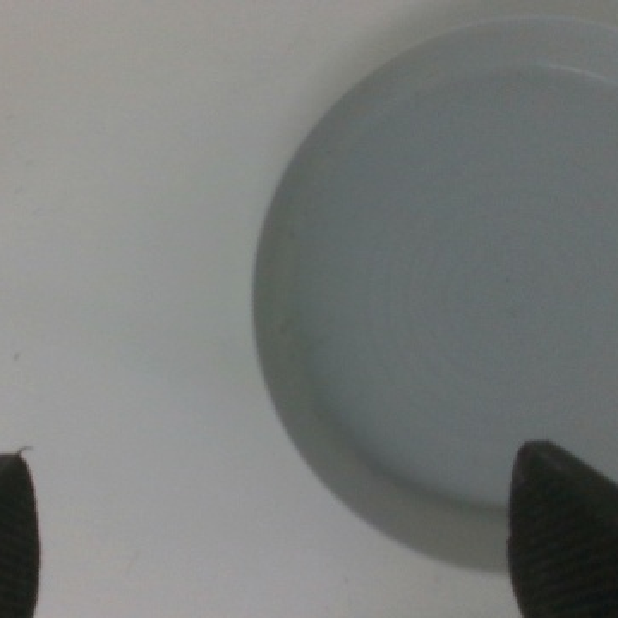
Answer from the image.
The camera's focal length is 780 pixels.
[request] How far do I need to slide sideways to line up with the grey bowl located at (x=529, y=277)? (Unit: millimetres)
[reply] 93 millimetres right
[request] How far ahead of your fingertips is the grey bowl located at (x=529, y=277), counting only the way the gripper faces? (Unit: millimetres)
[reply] 152 millimetres
